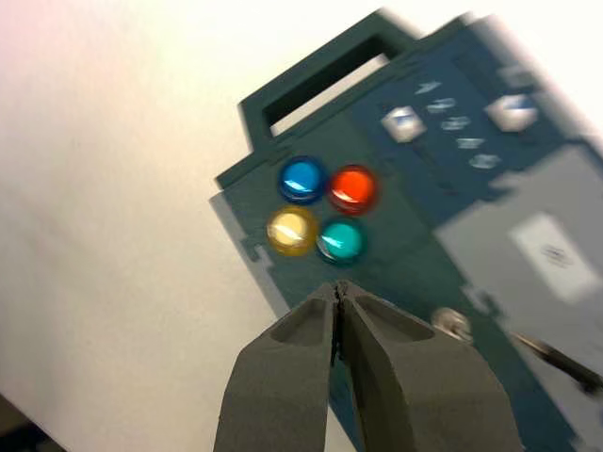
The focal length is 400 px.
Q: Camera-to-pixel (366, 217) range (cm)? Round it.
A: 25 cm.
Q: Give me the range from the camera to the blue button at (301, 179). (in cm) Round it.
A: 25 cm.
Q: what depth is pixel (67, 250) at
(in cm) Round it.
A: 39 cm.
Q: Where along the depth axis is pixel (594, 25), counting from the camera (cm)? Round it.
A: 32 cm.
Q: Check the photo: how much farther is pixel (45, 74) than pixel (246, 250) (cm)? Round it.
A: 17 cm.
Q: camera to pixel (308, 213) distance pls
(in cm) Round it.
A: 25 cm.
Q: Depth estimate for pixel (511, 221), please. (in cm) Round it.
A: 23 cm.
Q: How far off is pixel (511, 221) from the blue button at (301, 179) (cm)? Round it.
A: 13 cm.
